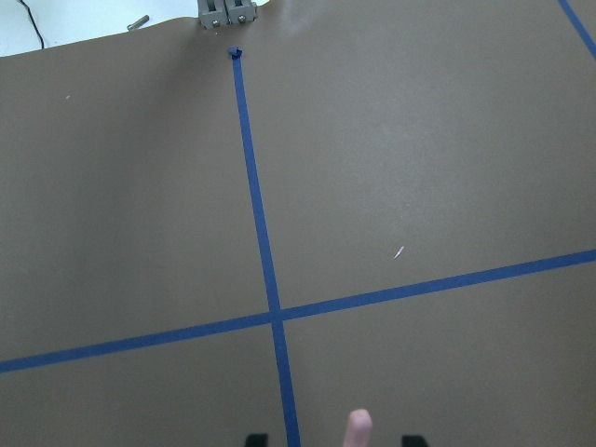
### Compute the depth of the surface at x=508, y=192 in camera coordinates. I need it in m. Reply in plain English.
From the viewpoint of this photo, the surface at x=508, y=192 is 0.409 meters away.

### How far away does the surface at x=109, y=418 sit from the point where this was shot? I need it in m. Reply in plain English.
The surface at x=109, y=418 sits 0.352 meters from the camera.

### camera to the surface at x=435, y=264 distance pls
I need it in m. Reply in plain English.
The distance from the camera to the surface at x=435, y=264 is 0.385 meters.

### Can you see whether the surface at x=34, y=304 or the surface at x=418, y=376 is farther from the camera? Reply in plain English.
In this photo, of the surface at x=34, y=304 and the surface at x=418, y=376, the more distant one is the surface at x=34, y=304.

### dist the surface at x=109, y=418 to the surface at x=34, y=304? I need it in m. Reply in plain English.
distance from the surface at x=109, y=418 to the surface at x=34, y=304 is roughly 0.134 meters

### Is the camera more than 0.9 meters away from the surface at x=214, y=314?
nope

